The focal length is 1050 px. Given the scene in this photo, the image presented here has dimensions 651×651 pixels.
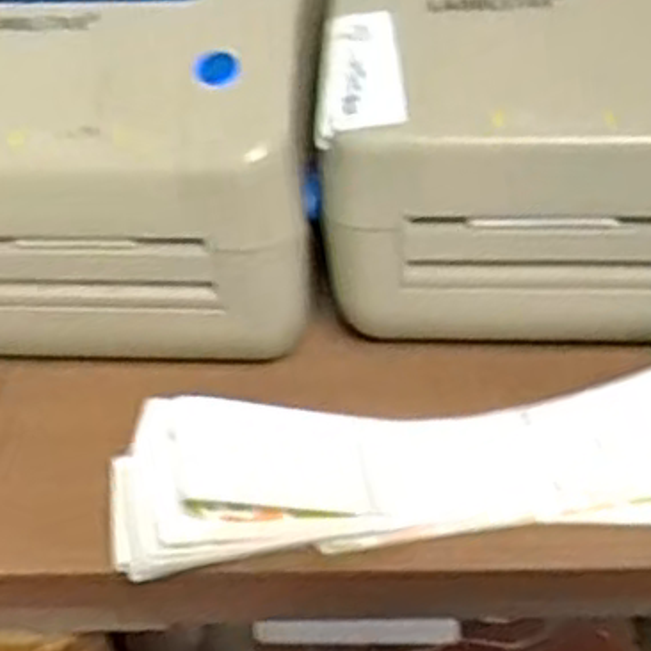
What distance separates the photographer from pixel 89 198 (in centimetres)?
45.5

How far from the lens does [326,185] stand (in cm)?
47.2

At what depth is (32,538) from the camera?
0.464 metres

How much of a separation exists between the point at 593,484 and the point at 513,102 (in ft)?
0.574

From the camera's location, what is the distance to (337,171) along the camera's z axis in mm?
459

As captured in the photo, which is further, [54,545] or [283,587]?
[283,587]

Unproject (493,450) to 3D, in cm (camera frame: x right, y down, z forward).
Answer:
(7.7, 5.8, 48.3)

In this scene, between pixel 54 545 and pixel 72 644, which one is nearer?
pixel 54 545

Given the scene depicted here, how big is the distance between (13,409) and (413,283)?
0.206 m

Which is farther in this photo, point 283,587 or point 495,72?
point 283,587

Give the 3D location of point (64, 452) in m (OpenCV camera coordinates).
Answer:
(-0.122, 0.060, 0.496)

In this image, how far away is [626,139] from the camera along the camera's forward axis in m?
0.435

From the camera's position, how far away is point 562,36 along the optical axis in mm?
461

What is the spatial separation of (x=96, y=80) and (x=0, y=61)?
4.7 centimetres

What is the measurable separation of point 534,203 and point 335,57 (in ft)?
0.355

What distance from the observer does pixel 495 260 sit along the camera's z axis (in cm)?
47.8

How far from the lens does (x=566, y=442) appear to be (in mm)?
484

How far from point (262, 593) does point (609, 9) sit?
0.318m

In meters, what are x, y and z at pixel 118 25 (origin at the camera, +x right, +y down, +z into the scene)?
(-0.092, -0.134, 0.474)

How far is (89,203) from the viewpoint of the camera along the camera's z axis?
17.95 inches

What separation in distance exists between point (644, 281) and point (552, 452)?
90mm
